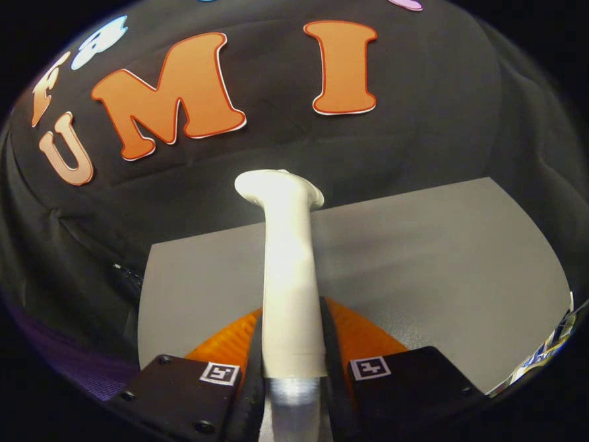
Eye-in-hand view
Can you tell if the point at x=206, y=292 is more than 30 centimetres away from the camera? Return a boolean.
false
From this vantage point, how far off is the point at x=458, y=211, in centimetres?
19.4 centimetres
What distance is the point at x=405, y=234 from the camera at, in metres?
0.181 metres
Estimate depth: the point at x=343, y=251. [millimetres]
177 millimetres
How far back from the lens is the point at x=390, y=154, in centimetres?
55.1 centimetres
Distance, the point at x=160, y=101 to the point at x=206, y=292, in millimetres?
501 millimetres
